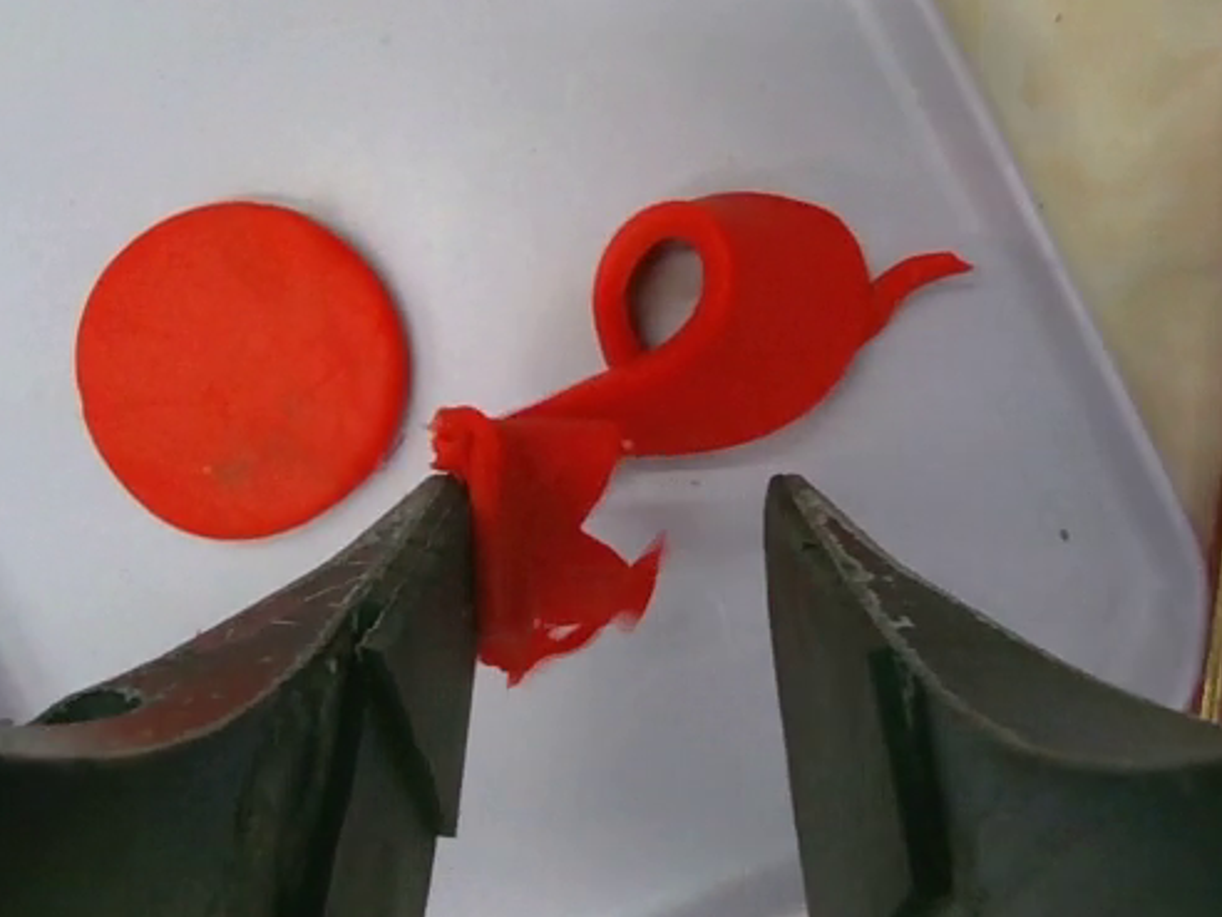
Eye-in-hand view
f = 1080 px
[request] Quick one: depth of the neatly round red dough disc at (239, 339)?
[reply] 19.9 cm
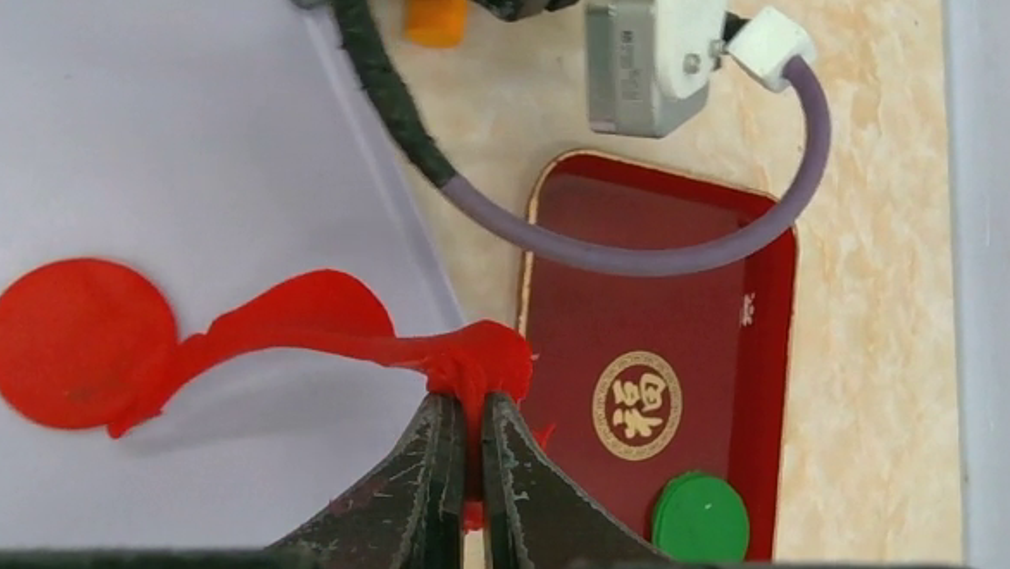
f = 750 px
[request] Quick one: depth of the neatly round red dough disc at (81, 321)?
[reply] 27.3 cm
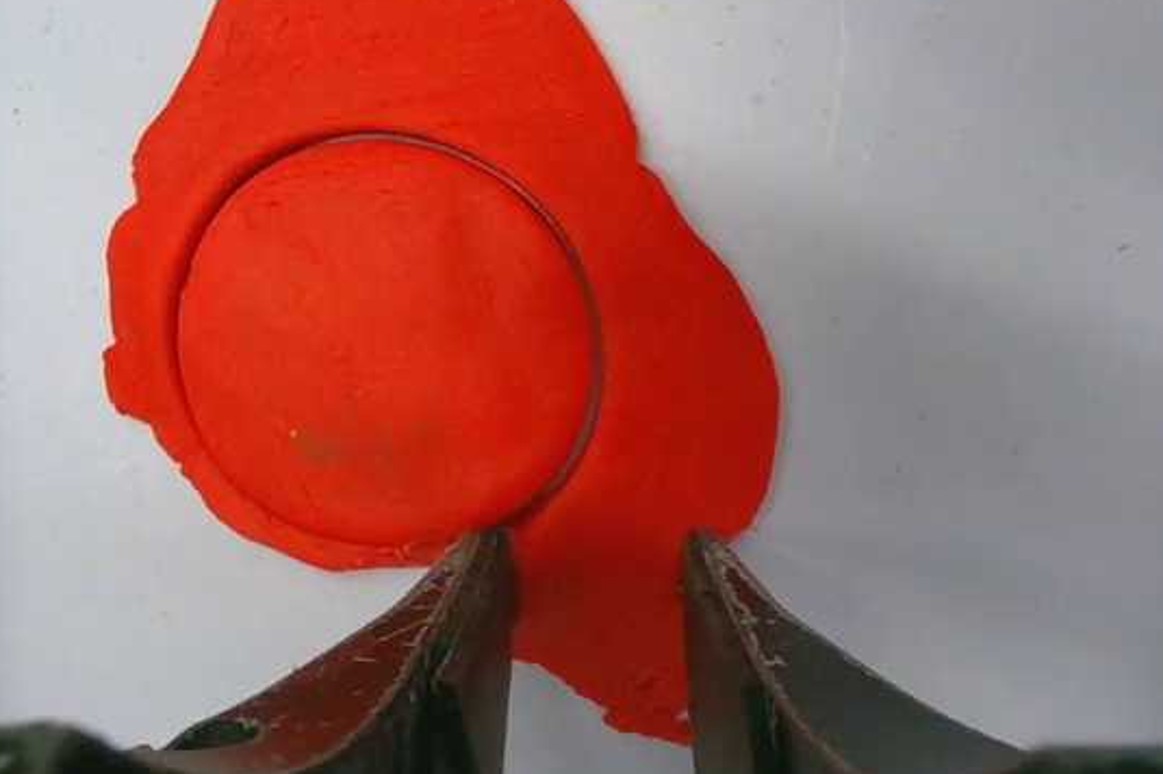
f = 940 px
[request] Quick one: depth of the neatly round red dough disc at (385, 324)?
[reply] 14.2 cm
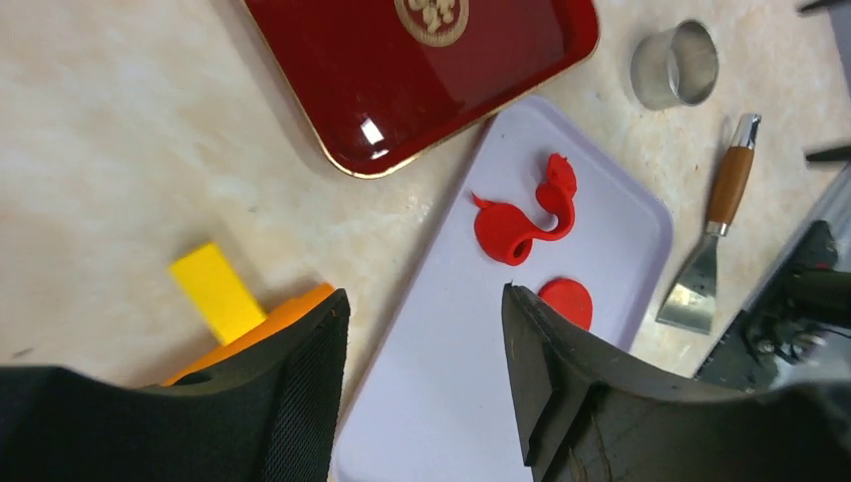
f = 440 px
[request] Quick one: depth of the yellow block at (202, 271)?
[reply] 21.9 cm
